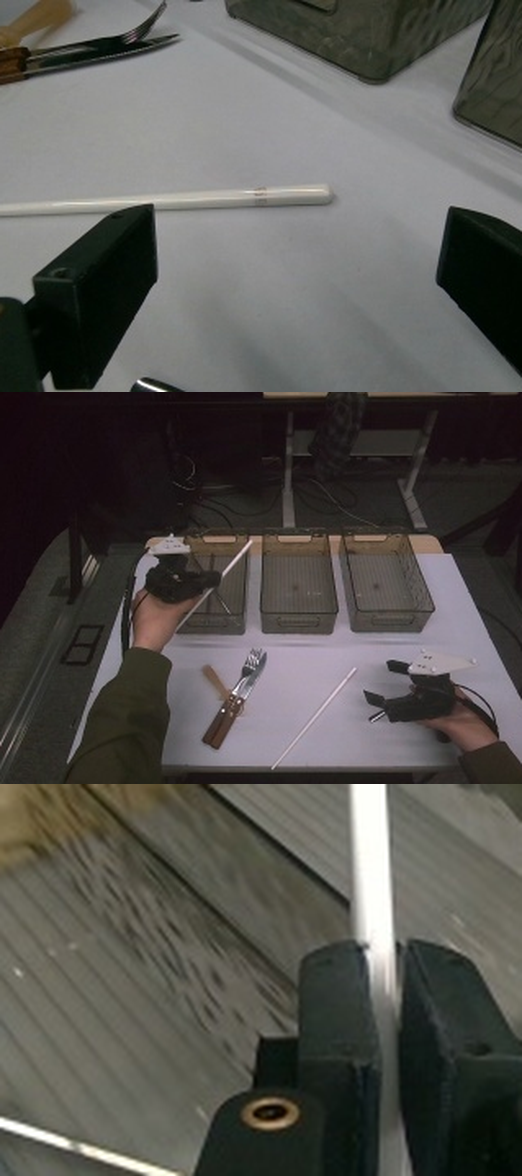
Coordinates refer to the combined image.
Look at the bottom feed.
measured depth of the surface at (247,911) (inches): 11
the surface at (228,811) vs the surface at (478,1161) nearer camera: surface at (478,1161)
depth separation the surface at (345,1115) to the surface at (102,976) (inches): 9
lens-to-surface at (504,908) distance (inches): 13
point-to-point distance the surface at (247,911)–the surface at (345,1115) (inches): 8
